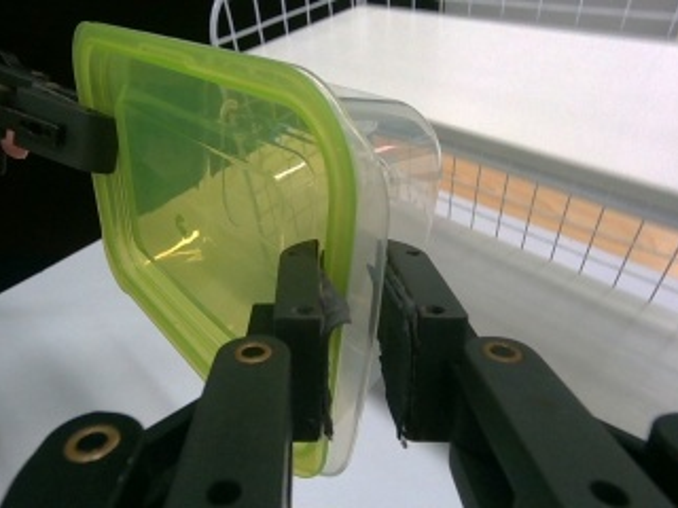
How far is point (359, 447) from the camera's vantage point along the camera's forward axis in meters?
0.314

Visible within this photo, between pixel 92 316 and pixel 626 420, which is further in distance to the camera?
pixel 92 316

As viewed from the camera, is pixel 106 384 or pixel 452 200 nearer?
pixel 106 384

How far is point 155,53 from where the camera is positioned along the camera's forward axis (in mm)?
128

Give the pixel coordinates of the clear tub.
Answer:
[393,159]

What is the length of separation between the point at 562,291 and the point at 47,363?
17.33 inches

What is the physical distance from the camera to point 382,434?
12.60 inches

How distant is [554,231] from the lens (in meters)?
0.437

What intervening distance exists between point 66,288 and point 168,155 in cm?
36.2

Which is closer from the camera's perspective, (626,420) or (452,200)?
(626,420)

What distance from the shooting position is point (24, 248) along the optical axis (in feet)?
3.003

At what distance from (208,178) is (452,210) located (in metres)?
0.347

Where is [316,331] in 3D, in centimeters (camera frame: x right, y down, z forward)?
(-0.3, 1.2, 6.9)

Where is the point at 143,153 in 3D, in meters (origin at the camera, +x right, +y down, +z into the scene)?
(-0.079, -0.040, 0.180)

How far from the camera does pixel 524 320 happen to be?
1.196 feet

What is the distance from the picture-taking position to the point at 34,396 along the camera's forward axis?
0.363 meters

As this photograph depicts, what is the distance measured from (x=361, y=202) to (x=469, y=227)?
1.281 ft

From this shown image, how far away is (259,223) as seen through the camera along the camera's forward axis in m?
0.158
